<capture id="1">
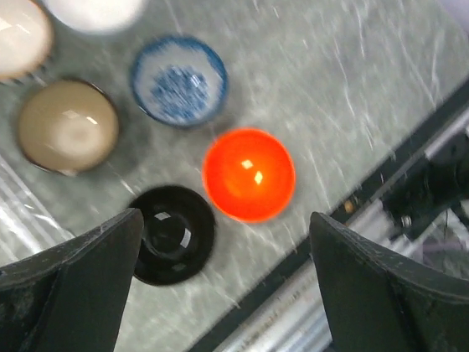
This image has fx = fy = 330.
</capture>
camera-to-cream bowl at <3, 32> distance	0.40 m.
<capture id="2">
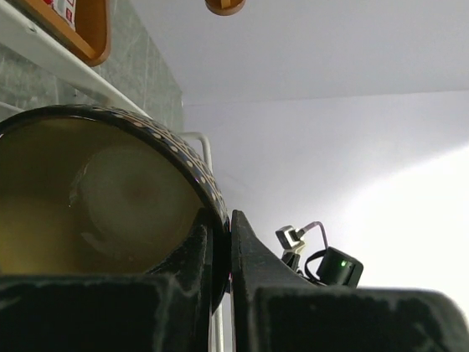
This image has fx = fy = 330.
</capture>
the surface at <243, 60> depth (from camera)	0.74 m.
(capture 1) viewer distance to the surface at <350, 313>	0.11 m.
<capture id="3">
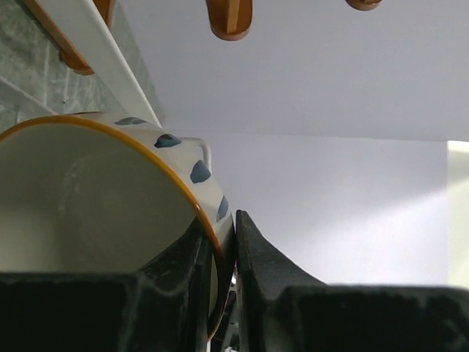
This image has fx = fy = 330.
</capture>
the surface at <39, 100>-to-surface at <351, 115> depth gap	0.58 m.
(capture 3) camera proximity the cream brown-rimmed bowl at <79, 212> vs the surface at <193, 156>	The surface at <193, 156>.
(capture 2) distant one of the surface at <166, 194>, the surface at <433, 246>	The surface at <433, 246>.
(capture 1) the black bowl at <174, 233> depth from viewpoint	0.41 m.
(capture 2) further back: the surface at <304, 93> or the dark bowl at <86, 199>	The surface at <304, 93>.
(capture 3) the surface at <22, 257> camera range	0.15 m.
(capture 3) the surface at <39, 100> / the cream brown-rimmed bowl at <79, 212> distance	0.15 m.
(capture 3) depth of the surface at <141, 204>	0.16 m.
